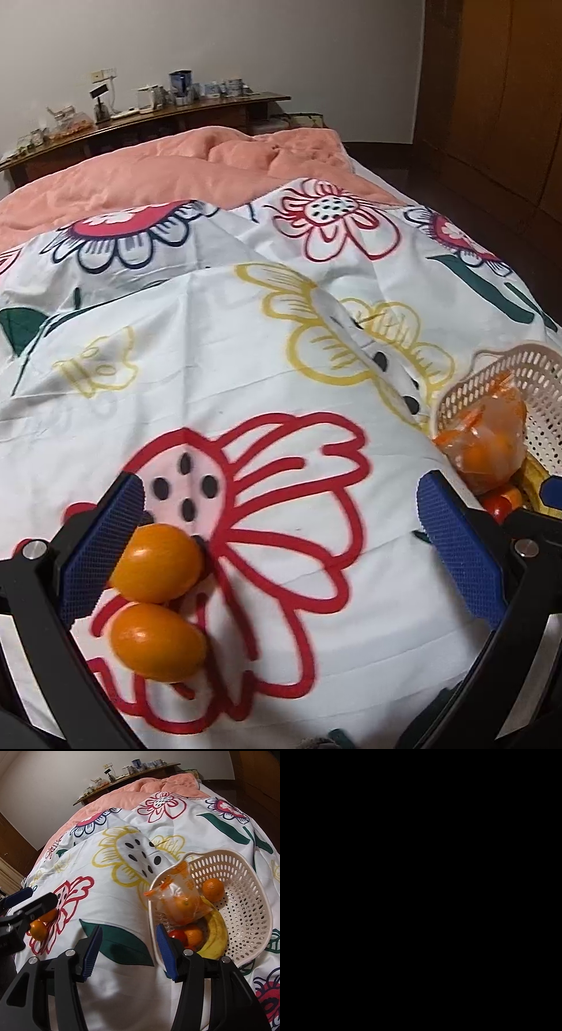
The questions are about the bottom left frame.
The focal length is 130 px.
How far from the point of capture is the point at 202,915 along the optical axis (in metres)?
0.17

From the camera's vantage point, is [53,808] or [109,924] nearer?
[109,924]

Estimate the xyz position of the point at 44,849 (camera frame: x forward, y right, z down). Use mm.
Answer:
(1156, -1063, -476)

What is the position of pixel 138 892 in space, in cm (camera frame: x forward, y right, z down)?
(20.0, -0.1, 0.2)

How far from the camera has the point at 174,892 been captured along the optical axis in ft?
0.57

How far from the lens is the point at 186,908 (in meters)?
0.17

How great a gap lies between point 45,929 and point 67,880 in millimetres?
111

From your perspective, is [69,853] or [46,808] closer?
[69,853]

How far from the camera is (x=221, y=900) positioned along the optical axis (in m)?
0.20

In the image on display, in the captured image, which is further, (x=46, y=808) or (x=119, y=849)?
(x=46, y=808)

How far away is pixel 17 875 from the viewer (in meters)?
2.22

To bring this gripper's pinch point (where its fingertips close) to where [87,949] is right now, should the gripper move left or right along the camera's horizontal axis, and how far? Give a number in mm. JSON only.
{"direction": "left", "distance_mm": 26}

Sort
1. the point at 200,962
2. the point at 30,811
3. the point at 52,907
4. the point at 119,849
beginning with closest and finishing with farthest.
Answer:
the point at 200,962 < the point at 52,907 < the point at 119,849 < the point at 30,811

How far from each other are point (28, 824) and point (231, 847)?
4.10 meters

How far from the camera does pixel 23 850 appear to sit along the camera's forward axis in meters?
2.48

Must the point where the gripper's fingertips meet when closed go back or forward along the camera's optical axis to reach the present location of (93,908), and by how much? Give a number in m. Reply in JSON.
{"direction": "forward", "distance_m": 0.032}

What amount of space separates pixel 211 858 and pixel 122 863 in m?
0.15

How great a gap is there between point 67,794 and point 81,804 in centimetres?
42.3

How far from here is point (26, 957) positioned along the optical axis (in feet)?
0.53

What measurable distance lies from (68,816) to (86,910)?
10.644 ft

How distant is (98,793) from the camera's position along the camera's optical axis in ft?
5.69

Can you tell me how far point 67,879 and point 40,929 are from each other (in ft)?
0.39

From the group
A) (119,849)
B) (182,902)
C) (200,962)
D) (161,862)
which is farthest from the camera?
(161,862)

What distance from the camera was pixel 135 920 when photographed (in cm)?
16.4

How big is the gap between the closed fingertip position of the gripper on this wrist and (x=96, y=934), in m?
0.04

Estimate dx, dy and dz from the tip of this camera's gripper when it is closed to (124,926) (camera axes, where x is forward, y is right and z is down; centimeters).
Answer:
(2.2, -0.9, 0.2)

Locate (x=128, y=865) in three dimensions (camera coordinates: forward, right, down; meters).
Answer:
(0.221, -0.020, -0.043)
